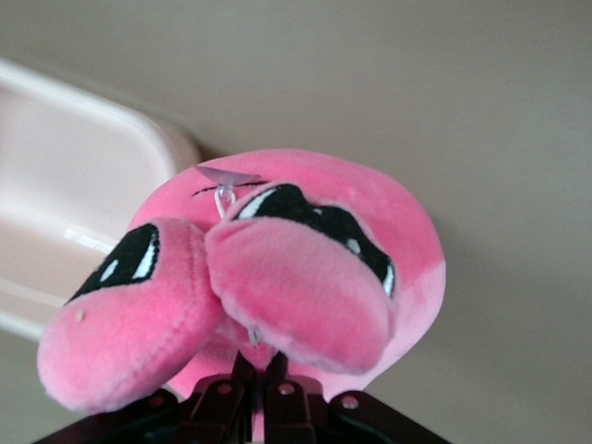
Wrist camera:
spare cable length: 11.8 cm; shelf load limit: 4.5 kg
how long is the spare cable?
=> the spare cable is 11.8 cm long.
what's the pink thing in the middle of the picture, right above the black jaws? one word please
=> plushie
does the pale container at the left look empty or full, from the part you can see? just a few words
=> looks empty
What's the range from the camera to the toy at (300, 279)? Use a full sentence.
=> The toy at (300, 279) appears at a camera distance of 116mm.
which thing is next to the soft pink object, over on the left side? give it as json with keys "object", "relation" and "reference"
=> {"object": "white tray", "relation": "next to", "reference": "pink plush toy"}
